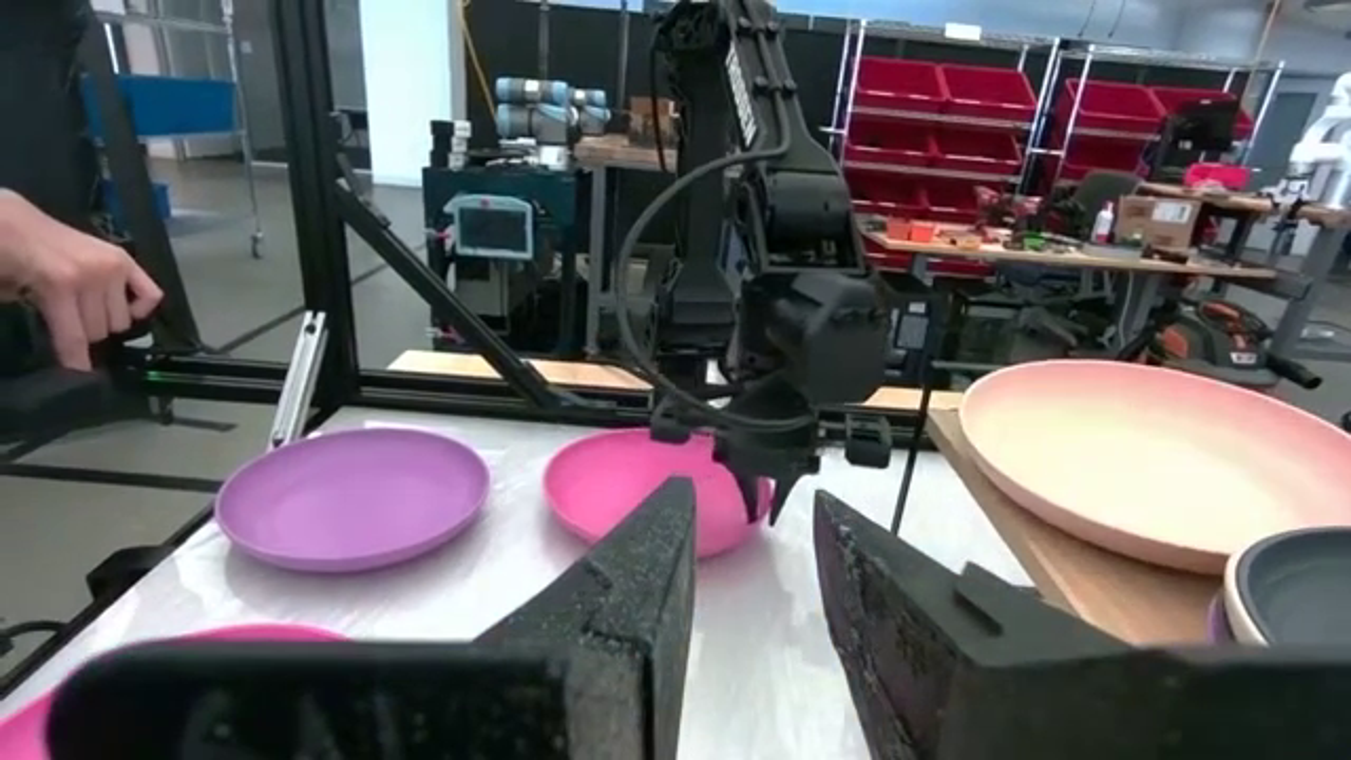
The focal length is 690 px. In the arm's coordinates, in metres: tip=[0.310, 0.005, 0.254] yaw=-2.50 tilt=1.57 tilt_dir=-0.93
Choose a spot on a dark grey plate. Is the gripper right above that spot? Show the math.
Dark grey plate: at (1292, 577)
Spot straight below the gripper: below the picture
Gap right in the picture ≈ 0.210 m
Gap up in the picture ≈ 0.101 m
Picture right, in the arm's axes = (cos(yaw), sin(yaw)) = (cos(-2.50), sin(-2.50)) = (-0.801, -0.598)
Picture up, in the arm's axes = (-sin(yaw), cos(yaw)) = (0.598, -0.801)
Move = gap right × picture right + gap up × picture up = 0.210 × (-0.801, -0.598) + 0.101 × (0.598, -0.801) = (-0.108, -0.206) m
Target = tip + move = (0.310, 0.005) + (-0.108, -0.206) = (0.202, -0.201) m
Distance to move = √((-0.108)² + (-0.206)²) = 0.233 m
Lined up (within 0.02 m)? 0.233 ≥ 0.02, so no
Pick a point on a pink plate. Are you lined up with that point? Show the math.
Pink plate: at (1162, 461)
Spot straight below the gripper: below the picture
Gap right in the picture ≈ 0.282 m
Gap up in the picture ≈ 0.259 m
Picture right, in the arm's axes = (cos(yaw), sin(yaw)) = (cos(-2.50), sin(-2.50)) = (-0.801, -0.598)
Picture up, in the arm's axes = (-sin(yaw), cos(yaw)) = (0.598, -0.801)
Move = gap right × picture right + gap up × picture up = 0.282 × (-0.801, -0.598) + 0.259 × (0.598, -0.801) = (-0.071, -0.376) m
Target = tip + move = (0.310, 0.005) + (-0.071, -0.376) = (0.239, -0.371) m
Distance to move = √((-0.071)² + (-0.376)²) = 0.383 m
Lined up (within 0.02 m)? 0.383 ≥ 0.02, so no
